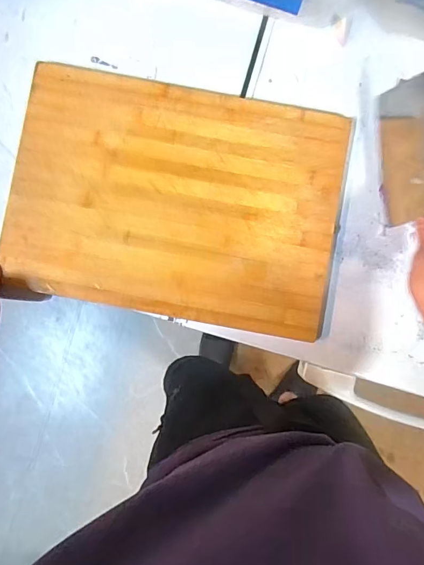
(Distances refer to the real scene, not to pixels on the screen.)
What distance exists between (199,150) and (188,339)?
992mm

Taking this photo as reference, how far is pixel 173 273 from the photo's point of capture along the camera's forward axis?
23.17 inches

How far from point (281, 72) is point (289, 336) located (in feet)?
1.268

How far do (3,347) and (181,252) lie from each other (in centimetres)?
104.7

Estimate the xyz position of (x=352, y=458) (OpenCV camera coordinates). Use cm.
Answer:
(12.2, 15.3, 37.6)

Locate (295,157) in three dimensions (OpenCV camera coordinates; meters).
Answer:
(0.117, -0.176, 0.585)

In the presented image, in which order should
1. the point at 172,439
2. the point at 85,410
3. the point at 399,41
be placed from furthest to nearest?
the point at 85,410
the point at 399,41
the point at 172,439

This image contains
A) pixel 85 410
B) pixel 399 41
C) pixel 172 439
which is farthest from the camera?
pixel 85 410

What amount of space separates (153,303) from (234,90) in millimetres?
333

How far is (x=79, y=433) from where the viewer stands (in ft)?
4.797

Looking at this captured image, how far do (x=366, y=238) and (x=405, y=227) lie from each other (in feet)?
0.181

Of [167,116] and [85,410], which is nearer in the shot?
[167,116]

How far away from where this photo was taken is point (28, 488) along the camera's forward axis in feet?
4.533

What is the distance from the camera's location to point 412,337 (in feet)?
2.000

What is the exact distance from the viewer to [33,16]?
0.610 m

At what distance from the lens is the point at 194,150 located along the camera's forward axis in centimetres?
58.6

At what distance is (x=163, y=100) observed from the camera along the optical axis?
591 millimetres

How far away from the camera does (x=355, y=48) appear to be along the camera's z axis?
637 mm

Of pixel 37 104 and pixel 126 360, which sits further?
pixel 126 360

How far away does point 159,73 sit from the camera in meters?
0.613

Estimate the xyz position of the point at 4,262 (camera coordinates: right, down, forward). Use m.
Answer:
(-0.284, -0.028, 0.566)

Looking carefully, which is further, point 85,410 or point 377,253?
point 85,410

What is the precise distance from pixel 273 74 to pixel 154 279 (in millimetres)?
348
